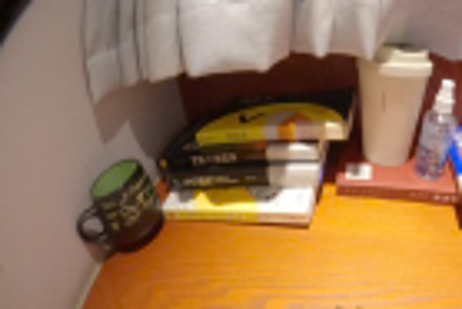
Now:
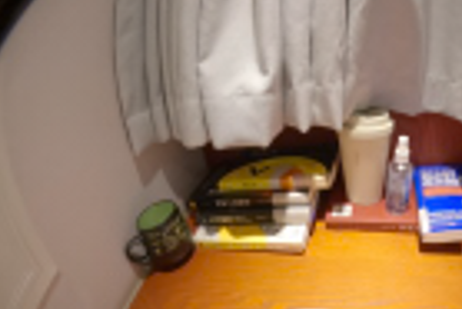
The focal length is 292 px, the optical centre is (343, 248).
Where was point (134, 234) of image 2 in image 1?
[88, 204]
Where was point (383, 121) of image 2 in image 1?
[422, 59]
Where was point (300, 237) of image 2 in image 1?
[305, 205]
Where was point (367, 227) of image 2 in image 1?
[391, 195]
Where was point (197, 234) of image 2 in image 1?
[167, 201]
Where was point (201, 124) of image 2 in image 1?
[174, 46]
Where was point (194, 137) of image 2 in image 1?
[163, 65]
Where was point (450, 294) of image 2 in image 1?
out of view
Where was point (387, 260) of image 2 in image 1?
[421, 240]
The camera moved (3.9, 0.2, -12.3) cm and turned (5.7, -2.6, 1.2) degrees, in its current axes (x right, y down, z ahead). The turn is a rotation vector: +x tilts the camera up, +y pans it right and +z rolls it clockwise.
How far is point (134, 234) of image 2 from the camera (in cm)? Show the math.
Same point in image 1: (88, 204)
Lens distortion: too large to triangulate
Depth by eye ≈ 41.6 cm
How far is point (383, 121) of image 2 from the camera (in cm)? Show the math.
Same point in image 1: (422, 59)
Lens distortion: too large to triangulate
Depth by eye ≈ 41.4 cm
